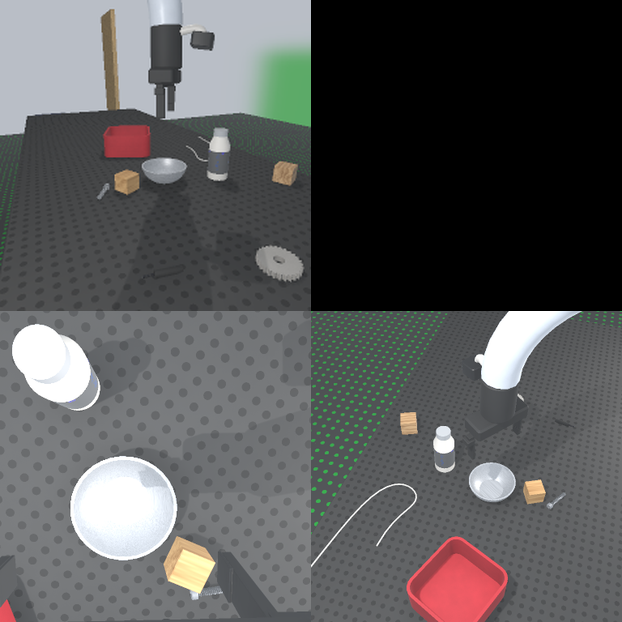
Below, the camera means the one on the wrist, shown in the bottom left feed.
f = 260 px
Query: Am I to the right of the bottle near (x=56, y=367), meaning I should slide left?
a. No
b. Yes
Result: b
Query: Along the gripper's pointing direction, would the bowl near (x=123, y=508) lie beyond a 30 cm advance?
a. No
b. Yes
Result: a
Query: tcp to the bottle near (x=56, y=367) along the approach axis, how far
a. 1.7 cm
b. 3.7 cm
Result: b
Query: Relative to my fingertips, how far to the side is the cube near (x=188, y=564)?
a. 5.9 cm right
b. 5.9 cm left
Result: a
Query: In the wrist image, what vertical offset does the bottle near (x=56, y=367) have from the end effector's pointing axis?
a. 10.3 cm up
b. 10.3 cm down
Result: a
